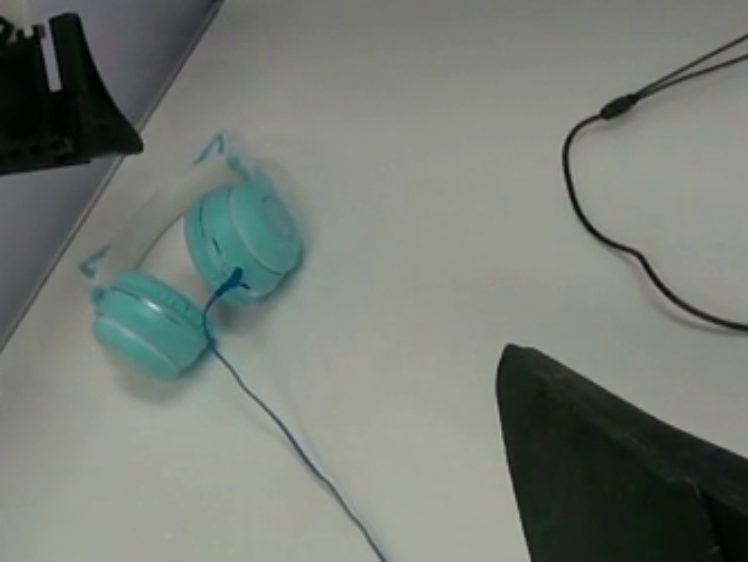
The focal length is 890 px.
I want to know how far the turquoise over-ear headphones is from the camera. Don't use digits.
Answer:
fifty-eight centimetres
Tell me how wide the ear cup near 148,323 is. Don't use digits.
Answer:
six centimetres
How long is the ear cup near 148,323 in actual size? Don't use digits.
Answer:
eight centimetres
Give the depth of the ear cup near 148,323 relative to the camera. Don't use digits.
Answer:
fifty-eight centimetres
